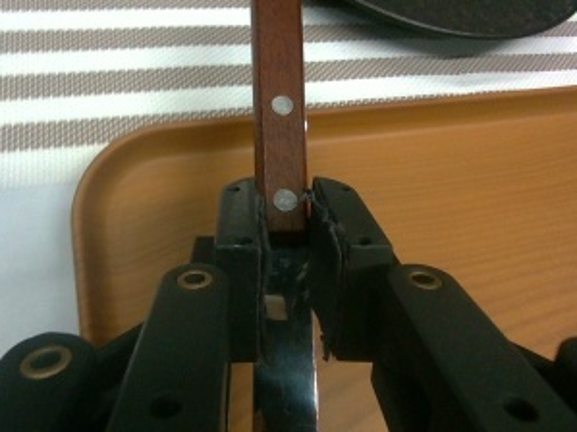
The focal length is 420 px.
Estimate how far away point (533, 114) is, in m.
0.194
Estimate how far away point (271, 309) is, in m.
0.087
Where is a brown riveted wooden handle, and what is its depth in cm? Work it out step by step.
Position in the image: (276, 149)
Edge pixels: (255, 103), (303, 102)
Size in pixels = sqrt((303 - 255)**2 + (103 - 102)**2) = 48 px
Physical size ~ 1.1 cm
Depth = focal length * physical size / size in pixels = 420 * 1.1 / 48 = 9.6 cm
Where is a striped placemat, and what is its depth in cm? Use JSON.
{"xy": [83, 54], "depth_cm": 17.0}
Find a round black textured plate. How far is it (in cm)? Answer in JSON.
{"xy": [481, 2], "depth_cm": 21.0}
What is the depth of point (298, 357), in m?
0.084
